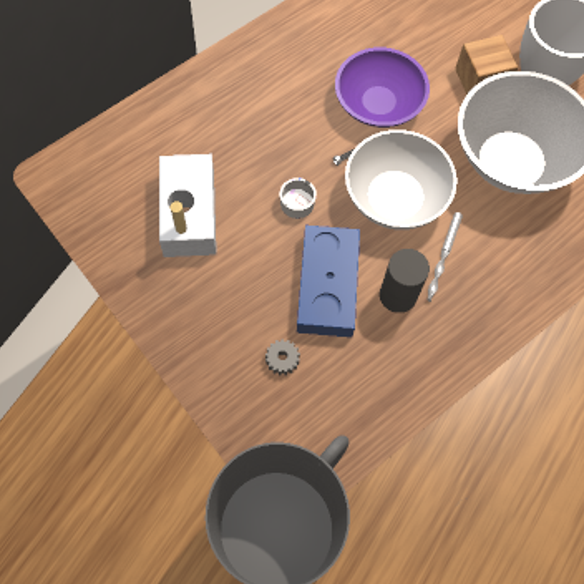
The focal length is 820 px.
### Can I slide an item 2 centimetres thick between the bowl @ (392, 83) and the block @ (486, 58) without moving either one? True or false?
true

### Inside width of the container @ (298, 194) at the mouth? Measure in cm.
3 centimetres

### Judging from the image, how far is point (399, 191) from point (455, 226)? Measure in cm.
6 centimetres

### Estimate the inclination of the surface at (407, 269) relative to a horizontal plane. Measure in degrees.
0 deg

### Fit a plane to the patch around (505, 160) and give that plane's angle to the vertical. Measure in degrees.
90 deg

